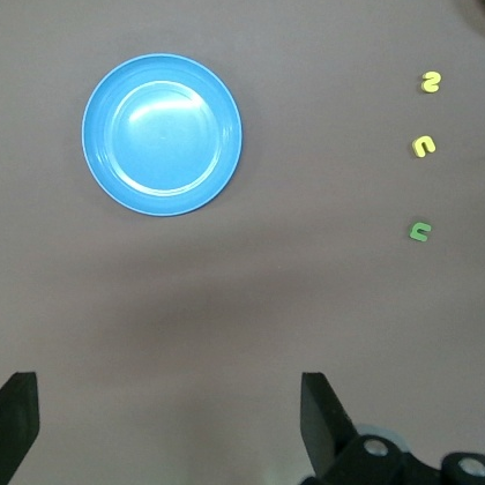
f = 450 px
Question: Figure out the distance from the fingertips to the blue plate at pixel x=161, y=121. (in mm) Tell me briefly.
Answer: Close to 440 mm.

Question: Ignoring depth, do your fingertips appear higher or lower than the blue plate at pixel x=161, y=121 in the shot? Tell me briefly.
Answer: In the shot, the fingertips appear lower than the blue plate at pixel x=161, y=121.

